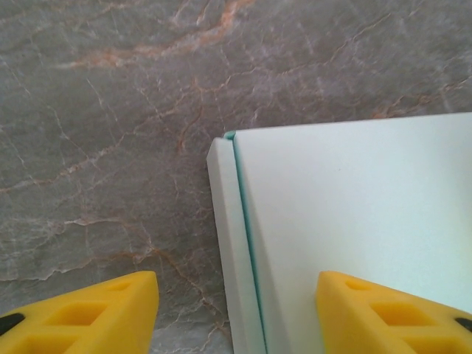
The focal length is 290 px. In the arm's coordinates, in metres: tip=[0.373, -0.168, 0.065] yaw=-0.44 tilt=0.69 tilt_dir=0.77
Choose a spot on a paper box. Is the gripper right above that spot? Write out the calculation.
Paper box: at (354, 206)
Spot straight below the gripper: (207, 267)
Gap right in the picture ≈ 0.052 m
Gap up in the picture ≈ 0.027 m
Picture right, in the arm's axes = (cos(yaw), sin(yaw)) = (cos(-0.44), sin(-0.44)) = (0.905, -0.426)
Picture up, in the arm's axes = (-sin(yaw), cos(yaw)) = (0.426, 0.905)
Move = gap right · picture right + gap up · picture up = 0.052 · (0.905, -0.426) + 0.027 · (0.426, 0.905) = (0.059, 0.002) m
Goal = tip + move = (0.373, -0.168) + (0.059, 0.002) = (0.432, -0.166) m
Length of the move = √(0.059² + 0.002²) = 0.059 m
Lined up (within 0.02 m)? 0.059 ≥ 0.02, so no
